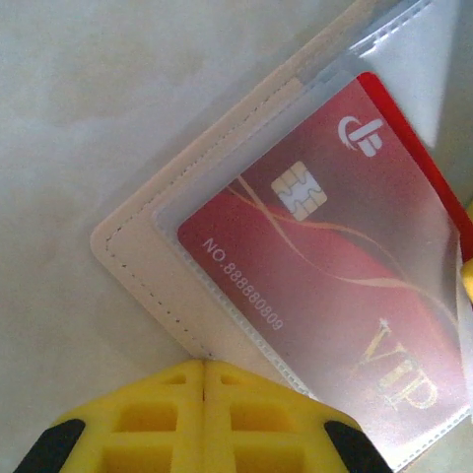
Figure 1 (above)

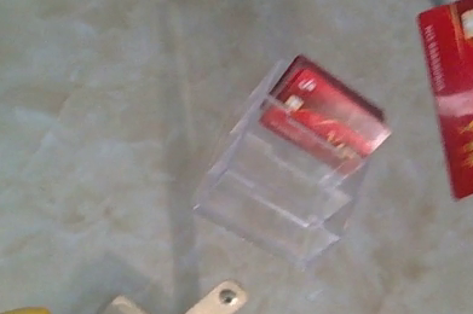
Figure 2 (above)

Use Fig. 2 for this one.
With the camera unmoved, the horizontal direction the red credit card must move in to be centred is left.
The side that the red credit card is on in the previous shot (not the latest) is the right.
